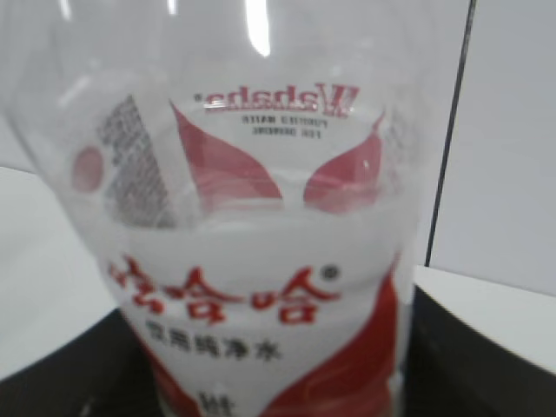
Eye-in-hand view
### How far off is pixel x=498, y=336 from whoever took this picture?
approximately 31 cm

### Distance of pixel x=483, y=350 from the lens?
approximately 7 cm

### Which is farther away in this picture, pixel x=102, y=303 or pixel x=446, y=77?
pixel x=102, y=303

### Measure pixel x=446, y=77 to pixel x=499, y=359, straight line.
approximately 26 cm

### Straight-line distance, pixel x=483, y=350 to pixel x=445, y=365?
approximately 1 cm

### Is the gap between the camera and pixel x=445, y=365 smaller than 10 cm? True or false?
true

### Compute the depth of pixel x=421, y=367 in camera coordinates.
approximately 7 cm

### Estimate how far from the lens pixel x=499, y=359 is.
approximately 7 cm

